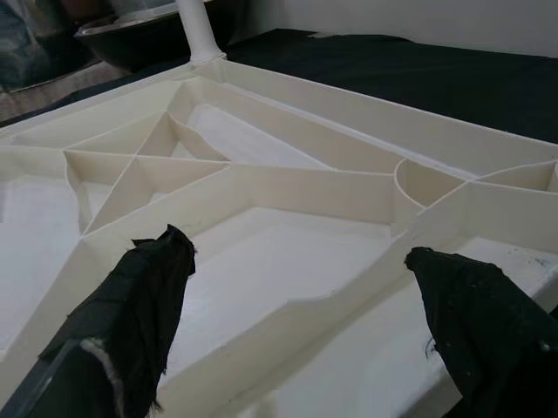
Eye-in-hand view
Roughly how far is the spot at x=523, y=212 from the spot at x=309, y=255 in the actual scene? Give it in metres. Roughly is fine. -> 0.10
Roughly how far is the spot at x=234, y=184 from the spot at x=75, y=107 in the actual scene? Give it in metres. Roughly is fine. -> 0.32
Give me the depth of the spot at x=468, y=402. Give it in metres. Roughly is fine. -> 0.07
I'm trying to tell which is farther from the camera, the spot at x=523, y=212 or the spot at x=375, y=401. -> spot at x=523, y=212
Please report the distance between the lens and the spot at x=75, y=107. Give it in metres. Roughly is fine. -> 0.44
What's the camera-distance offset of the spot at x=234, y=184 beyond the spot at x=309, y=255? Give it in metres. Roughly is fine. -> 0.05
If I'm looking through this camera, how far away is the spot at x=91, y=72? Give it in metres. Roughly is fine. -> 0.87
